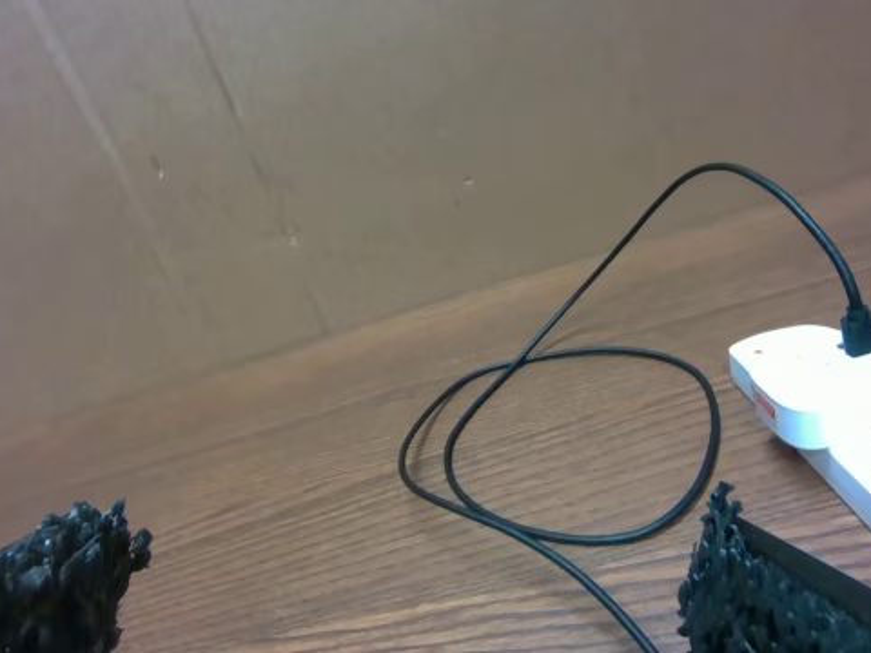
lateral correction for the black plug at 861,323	right
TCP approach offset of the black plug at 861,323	17 cm
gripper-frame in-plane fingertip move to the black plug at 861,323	right: 20 cm / down: 4 cm
